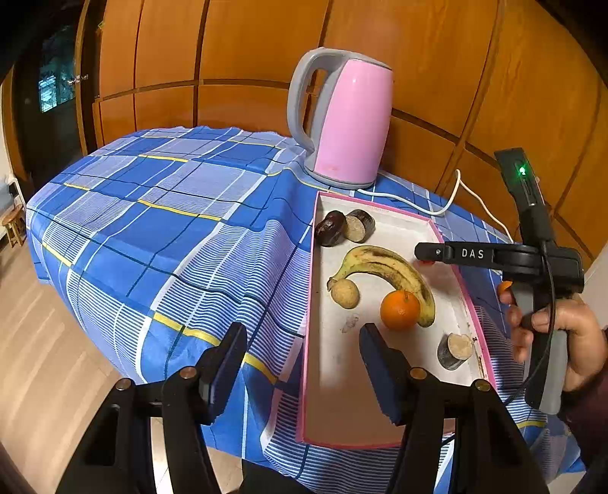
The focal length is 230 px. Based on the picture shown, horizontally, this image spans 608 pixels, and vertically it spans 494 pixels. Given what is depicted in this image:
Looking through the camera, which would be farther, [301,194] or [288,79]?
[288,79]

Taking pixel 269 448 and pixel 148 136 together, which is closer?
pixel 269 448

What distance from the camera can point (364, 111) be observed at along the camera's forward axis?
0.301 meters

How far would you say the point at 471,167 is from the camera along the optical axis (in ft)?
1.416

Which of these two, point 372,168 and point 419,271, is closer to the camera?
point 419,271

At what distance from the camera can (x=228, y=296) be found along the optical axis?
0.667ft

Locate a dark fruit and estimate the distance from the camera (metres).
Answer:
(330,233), 0.255 metres

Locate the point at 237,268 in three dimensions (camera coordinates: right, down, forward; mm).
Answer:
(-66, 3, 232)

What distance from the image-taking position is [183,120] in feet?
1.986

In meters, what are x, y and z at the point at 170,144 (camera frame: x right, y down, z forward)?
(-0.346, -0.317, 0.483)

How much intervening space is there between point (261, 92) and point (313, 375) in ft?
2.139

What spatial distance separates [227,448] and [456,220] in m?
0.556

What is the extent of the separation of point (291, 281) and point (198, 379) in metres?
0.164

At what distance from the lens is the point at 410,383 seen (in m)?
0.069

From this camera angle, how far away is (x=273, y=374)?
16.2 cm

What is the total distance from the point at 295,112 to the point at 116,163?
44.6 centimetres

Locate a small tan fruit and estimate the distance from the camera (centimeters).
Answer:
(345, 293), 20.8 centimeters

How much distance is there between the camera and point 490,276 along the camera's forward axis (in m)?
0.324

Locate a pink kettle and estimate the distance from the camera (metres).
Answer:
(350, 122), 0.314 metres

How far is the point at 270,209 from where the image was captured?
28.4 cm
